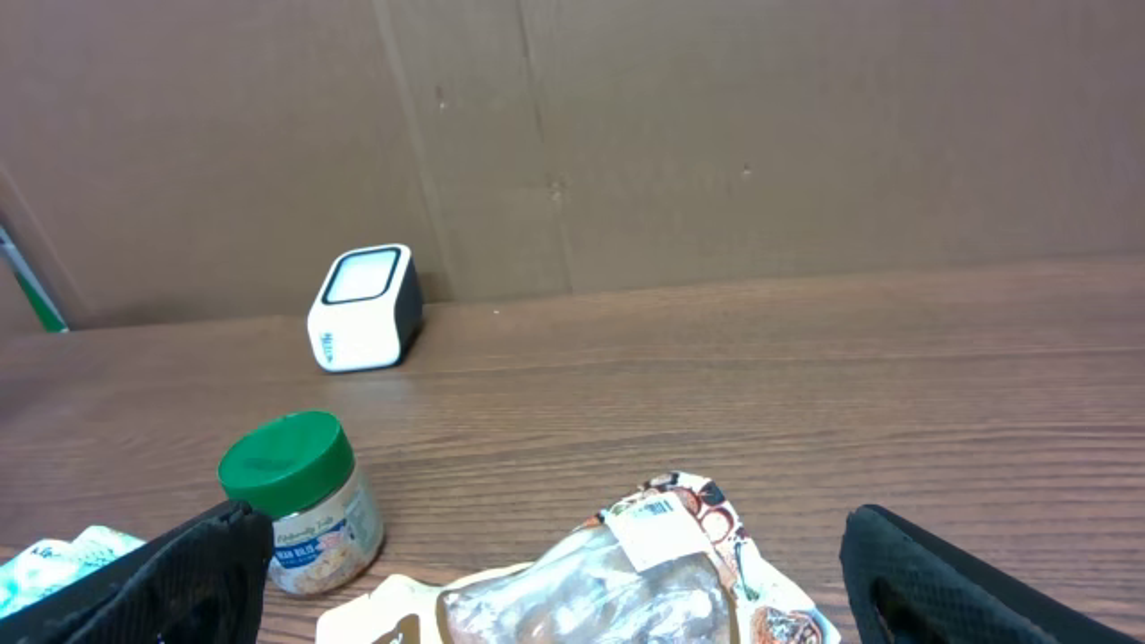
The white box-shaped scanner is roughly 11.2 cm across.
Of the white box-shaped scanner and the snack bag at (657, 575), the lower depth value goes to the snack bag.
